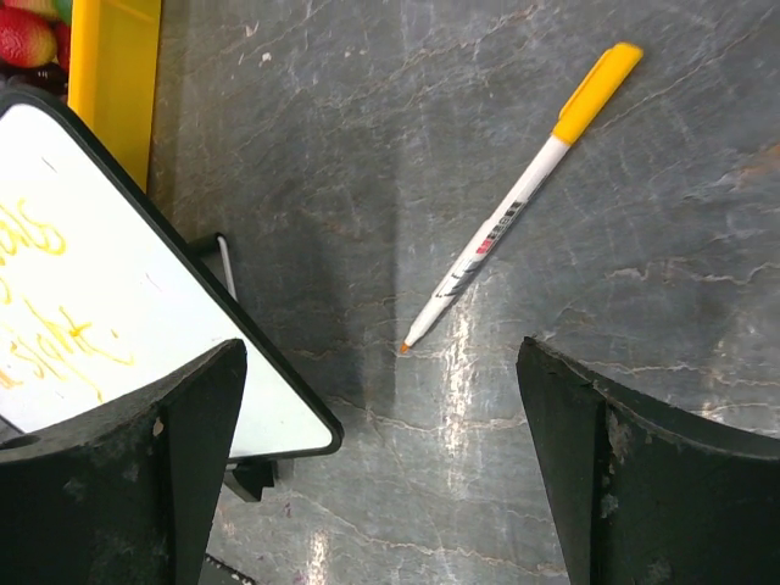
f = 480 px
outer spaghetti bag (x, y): can't see any outer spaghetti bag
range to the yellow-orange cap from gripper tips: 14.3 cm
